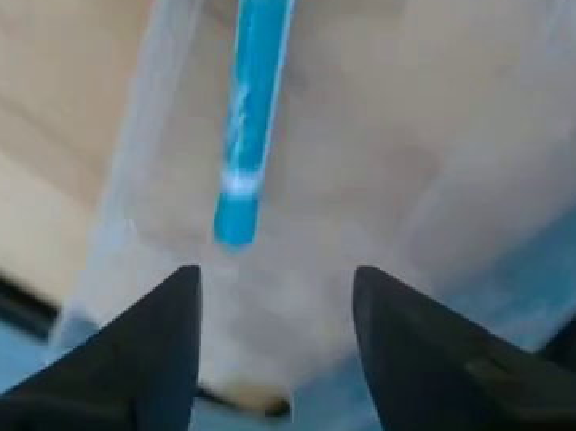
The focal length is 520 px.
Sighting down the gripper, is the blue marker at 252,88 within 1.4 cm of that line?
No.
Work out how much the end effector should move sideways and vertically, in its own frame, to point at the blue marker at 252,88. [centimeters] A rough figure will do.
Left 1 cm; up 3 cm.
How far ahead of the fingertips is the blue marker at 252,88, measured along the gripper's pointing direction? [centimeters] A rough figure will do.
Roughly 8 cm.
